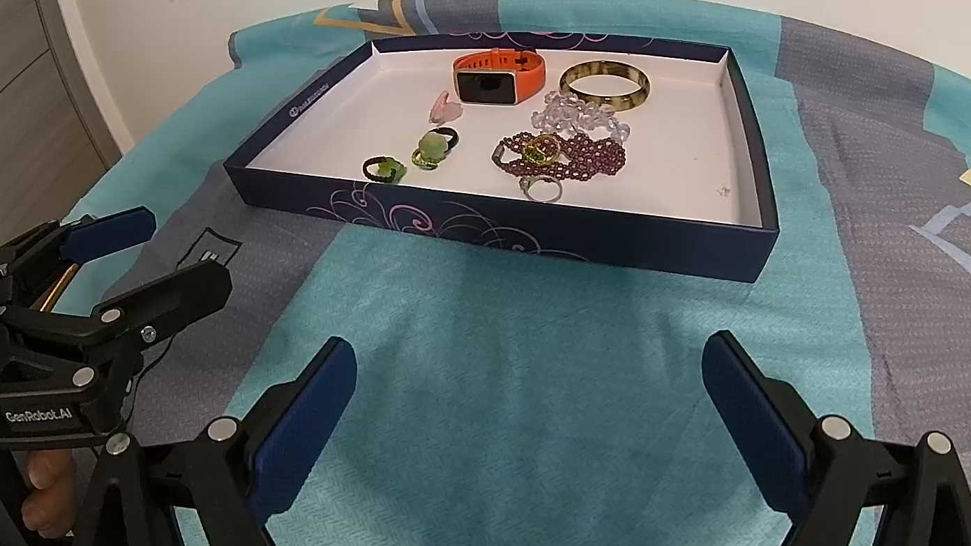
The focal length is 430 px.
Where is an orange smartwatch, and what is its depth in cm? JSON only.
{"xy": [491, 77], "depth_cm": 26.7}
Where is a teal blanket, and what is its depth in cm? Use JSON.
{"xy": [530, 470], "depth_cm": 12.0}
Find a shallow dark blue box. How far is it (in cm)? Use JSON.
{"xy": [510, 221], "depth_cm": 17.4}
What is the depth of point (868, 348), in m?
0.129
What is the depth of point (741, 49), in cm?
31.2
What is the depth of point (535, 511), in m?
0.110
